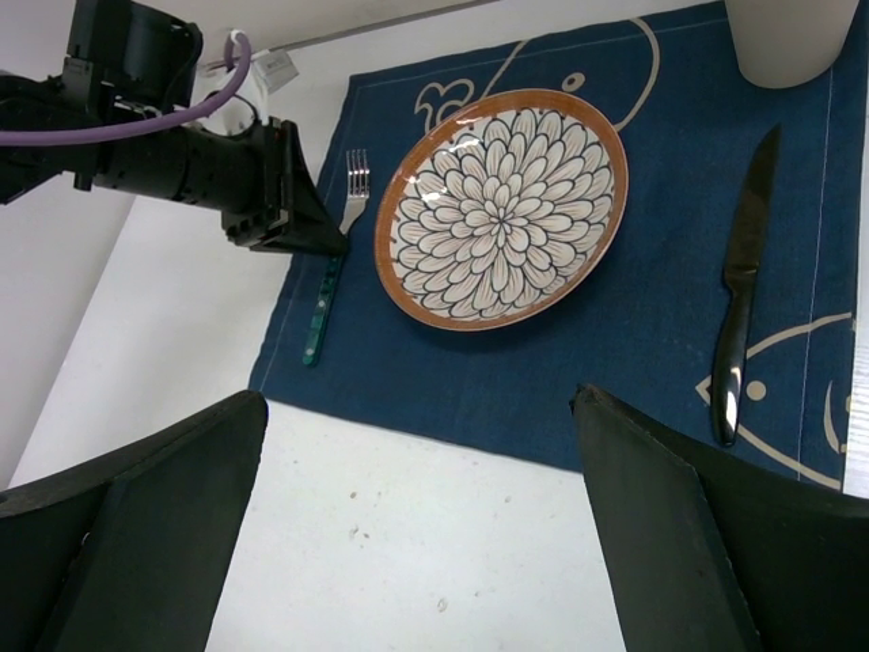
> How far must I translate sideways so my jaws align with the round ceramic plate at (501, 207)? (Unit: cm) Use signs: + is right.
5.9
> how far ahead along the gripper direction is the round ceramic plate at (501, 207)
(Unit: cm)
27.2
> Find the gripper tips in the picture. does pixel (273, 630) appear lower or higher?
lower
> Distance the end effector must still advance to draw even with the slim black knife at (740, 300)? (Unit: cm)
14.1
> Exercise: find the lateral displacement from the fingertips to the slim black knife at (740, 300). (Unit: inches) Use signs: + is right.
7.5
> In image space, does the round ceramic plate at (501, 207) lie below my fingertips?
no
